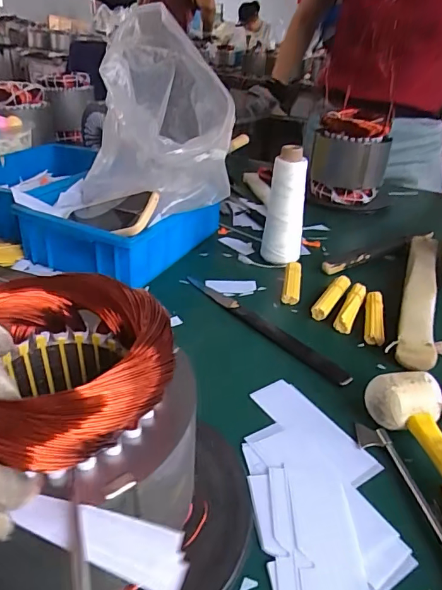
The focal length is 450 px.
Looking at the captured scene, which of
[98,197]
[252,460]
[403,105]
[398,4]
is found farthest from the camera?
[403,105]

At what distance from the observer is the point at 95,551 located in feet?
0.609

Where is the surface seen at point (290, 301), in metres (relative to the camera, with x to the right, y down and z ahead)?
(0.092, 0.008, 0.600)

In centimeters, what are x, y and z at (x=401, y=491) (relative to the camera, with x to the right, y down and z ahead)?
(14.7, 15.9, 36.8)

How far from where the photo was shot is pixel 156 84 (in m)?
0.664

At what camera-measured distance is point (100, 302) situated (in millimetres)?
278

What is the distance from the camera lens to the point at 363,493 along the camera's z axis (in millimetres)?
363

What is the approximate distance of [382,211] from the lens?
0.936 m

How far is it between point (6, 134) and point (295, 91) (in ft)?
2.600

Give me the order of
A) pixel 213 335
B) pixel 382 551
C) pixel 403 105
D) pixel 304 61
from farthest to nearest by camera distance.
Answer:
pixel 304 61, pixel 403 105, pixel 213 335, pixel 382 551

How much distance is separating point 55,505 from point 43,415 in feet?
0.139

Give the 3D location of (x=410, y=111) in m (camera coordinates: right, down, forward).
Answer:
(0.443, -0.430, 1.062)

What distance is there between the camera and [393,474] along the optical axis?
38.2 cm

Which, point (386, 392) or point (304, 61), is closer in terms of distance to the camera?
point (386, 392)

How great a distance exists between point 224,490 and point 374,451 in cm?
14.5

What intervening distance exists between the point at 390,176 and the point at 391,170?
0.049ft

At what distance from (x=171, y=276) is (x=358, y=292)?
0.260m

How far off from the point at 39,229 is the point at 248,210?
1.310ft

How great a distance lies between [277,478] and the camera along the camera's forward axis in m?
0.368

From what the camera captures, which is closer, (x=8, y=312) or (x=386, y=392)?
(x=8, y=312)

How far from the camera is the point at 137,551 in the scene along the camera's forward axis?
0.188 metres

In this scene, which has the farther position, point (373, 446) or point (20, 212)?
point (20, 212)

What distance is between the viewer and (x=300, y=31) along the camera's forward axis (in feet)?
4.209
